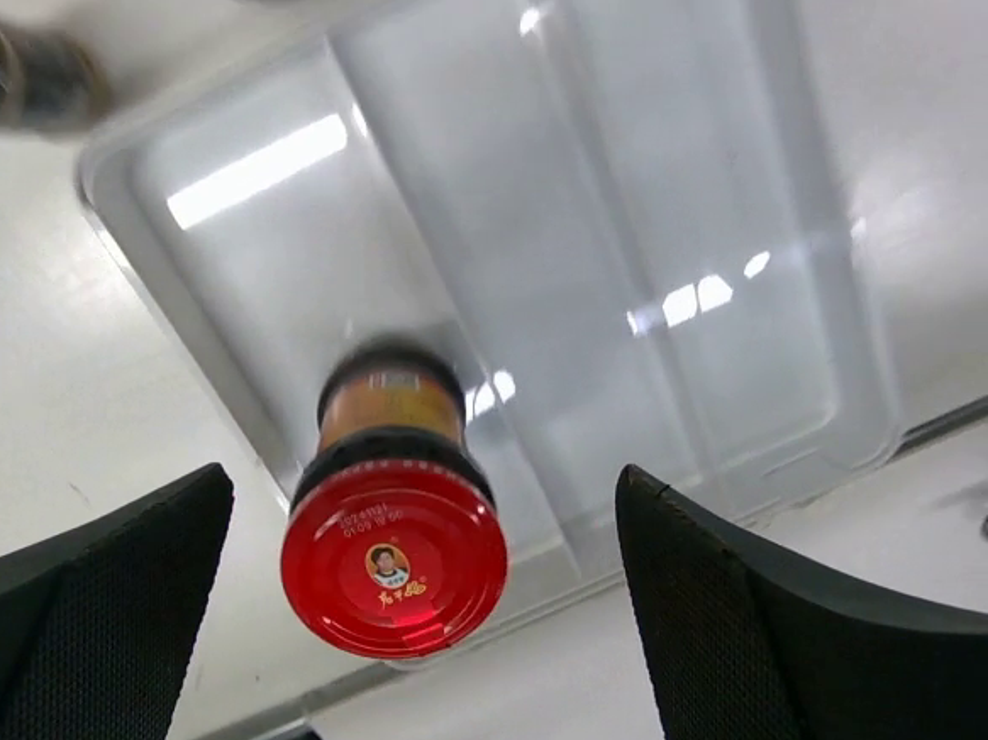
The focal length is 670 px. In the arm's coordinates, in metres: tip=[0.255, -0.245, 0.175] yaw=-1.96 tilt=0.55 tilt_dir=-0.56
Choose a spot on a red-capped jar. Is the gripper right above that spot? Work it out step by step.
Red-capped jar: at (395, 546)
Going straight down, the gripper lands at: (397, 315)
Offset right in the image ≈ -0.005 m
Offset up in the image ≈ -0.036 m
Image right, in the arm's axes = (cos(yaw), sin(yaw)) = (cos(-1.96), sin(-1.96)) = (-0.379, -0.925)
Image up, in the arm's axes = (-sin(yaw), cos(yaw)) = (0.925, -0.379)
Move = offset right * image right + offset up * image up = -0.005 * (-0.379, -0.925) + (-0.036) * (0.925, -0.379) = (-0.031, 0.018) m
Target = tip + move = (0.255, -0.245) + (-0.031, 0.018) = (0.224, -0.227) m
Distance to move = sqrt((-0.031)^2 + 0.018^2) = 0.036 m
Lined up (within 0.02 m)? 0.036 >= 0.02, so no
